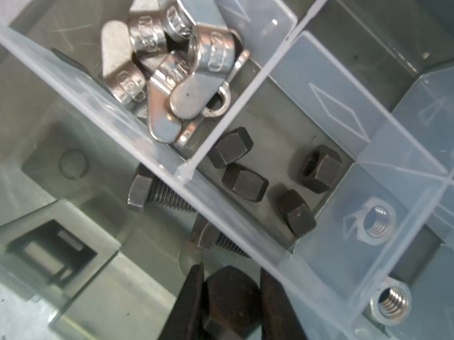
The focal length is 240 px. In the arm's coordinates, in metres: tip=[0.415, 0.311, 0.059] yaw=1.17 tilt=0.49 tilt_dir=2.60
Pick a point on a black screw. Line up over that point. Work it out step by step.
Black screw: at (232, 306)
Going straight down, the gripper lands at: (230, 277)
Error right in the image ≈ 0.000 m
Error up in the image ≈ -0.002 m
Image right, in the arm's axes = (cos(yaw), sin(yaw)) = (cos(1.17), sin(1.17)) = (0.390, 0.921)
Image up, in the arm's axes = (-sin(yaw), cos(yaw)) = (-0.921, 0.390)
Move = error right × image right + error up × image up = 0.000 × (0.390, 0.921) + (-0.002) × (-0.921, 0.390) = (0.002, -0.001) m
New position = tip + move = (0.415, 0.311) + (0.002, -0.001) = (0.417, 0.310) m
Length of the move = √(0.002² + (-0.001)²) = 0.002 m
Already lined up (within 0.02 m)? 0.002 < 0.02, so yes
